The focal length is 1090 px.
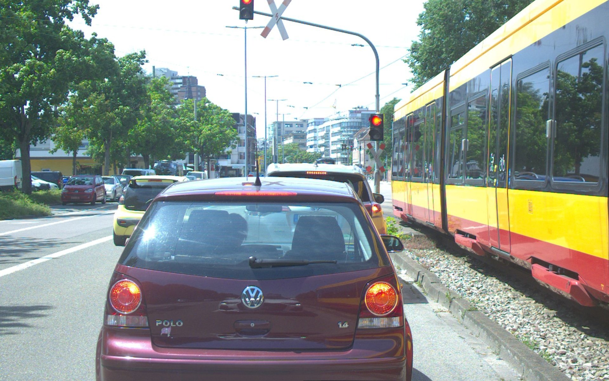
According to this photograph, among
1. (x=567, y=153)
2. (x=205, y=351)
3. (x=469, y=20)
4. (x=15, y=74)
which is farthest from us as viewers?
(x=469, y=20)

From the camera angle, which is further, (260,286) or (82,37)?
(82,37)

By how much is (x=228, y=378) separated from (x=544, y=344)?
4926 millimetres

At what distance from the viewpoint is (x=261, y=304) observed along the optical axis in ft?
17.0

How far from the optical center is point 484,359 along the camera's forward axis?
360 inches

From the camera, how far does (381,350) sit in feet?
17.1

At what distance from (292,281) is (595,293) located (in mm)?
5766

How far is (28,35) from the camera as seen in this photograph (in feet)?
137

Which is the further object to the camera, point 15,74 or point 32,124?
point 32,124

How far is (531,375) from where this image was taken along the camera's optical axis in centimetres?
816

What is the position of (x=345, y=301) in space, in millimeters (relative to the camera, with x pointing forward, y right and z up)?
(5199, 204, -547)

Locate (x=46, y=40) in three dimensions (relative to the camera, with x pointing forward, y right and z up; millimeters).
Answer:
(50978, -12011, 6792)

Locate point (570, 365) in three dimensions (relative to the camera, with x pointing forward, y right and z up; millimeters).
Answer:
(8657, 2137, -1413)

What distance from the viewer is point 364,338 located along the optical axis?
526 centimetres

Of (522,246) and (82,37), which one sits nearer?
(522,246)

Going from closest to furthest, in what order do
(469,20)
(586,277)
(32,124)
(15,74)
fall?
(586,277) < (15,74) < (32,124) < (469,20)

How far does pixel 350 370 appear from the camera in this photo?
5.10 m

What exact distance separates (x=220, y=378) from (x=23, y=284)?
9.86 m

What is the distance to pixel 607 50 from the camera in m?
9.15

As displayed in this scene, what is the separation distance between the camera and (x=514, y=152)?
43.8 ft

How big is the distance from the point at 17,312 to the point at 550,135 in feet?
19.5

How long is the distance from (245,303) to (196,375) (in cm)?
40

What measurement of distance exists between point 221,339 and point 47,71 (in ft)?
159
